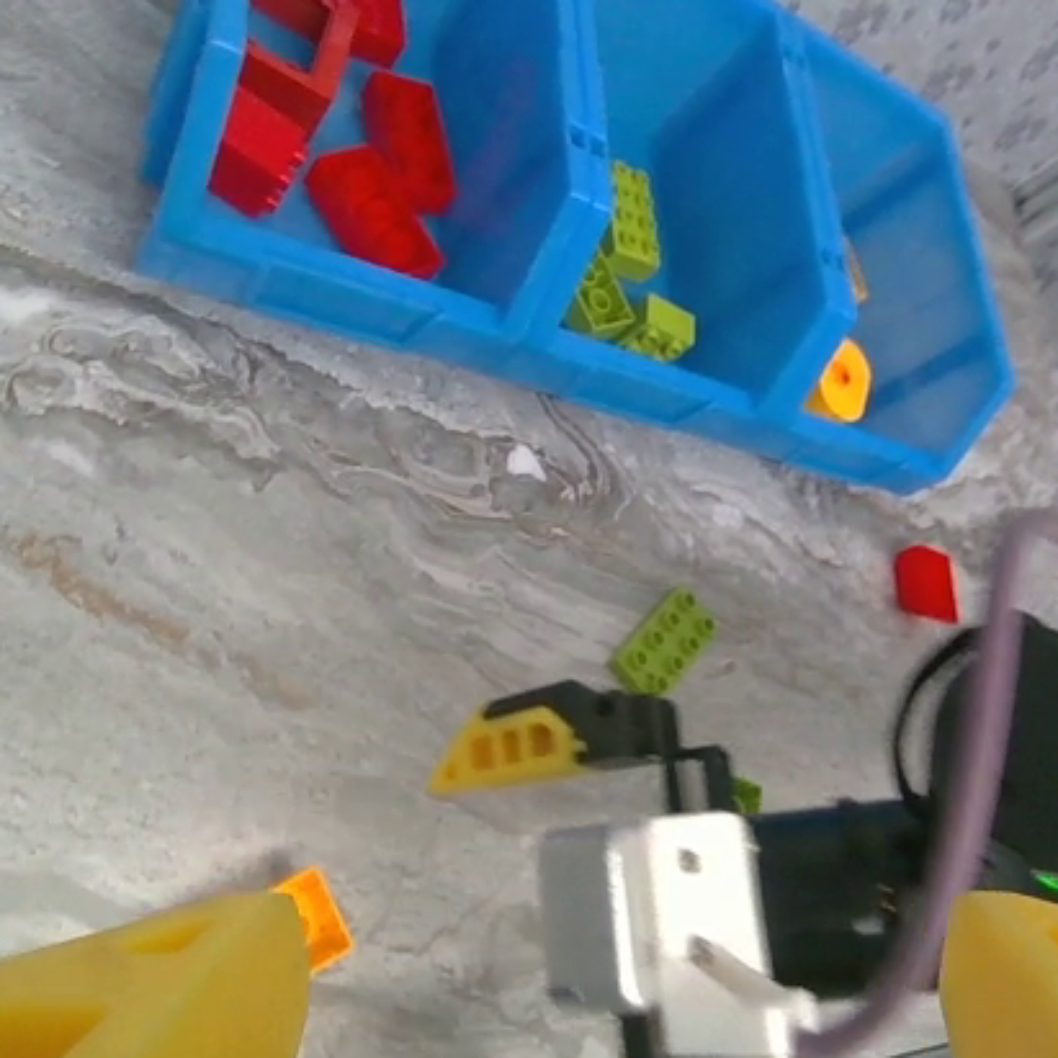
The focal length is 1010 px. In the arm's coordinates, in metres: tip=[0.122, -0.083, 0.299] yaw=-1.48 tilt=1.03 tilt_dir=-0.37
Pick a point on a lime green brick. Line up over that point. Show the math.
Lime green brick: pixel (668, 642)
Where the gripper would land: (63, 995)
Error right in the image ≈ 0.238 m
Error up in the image ≈ 0.166 m
Image right, in the arm's axes = (cos(yaw), sin(yaw)) = (cos(-1.48), sin(-1.48)) = (0.091, -0.996)
Image up, in the arm's axes = (-sin(yaw), cos(yaw)) = (0.996, 0.091)
Move = error right × image right + error up × image up = 0.238 × (0.091, -0.996) + 0.166 × (0.996, 0.091) = (0.187, -0.222) m
Goal = tip + move = (0.122, -0.083) + (0.187, -0.222) = (0.309, -0.305) m
Length of the move = √(0.187² + (-0.222)²) = 0.290 m
Lined up to begin with (within 0.02 m)? 0.290 ≥ 0.02, so no
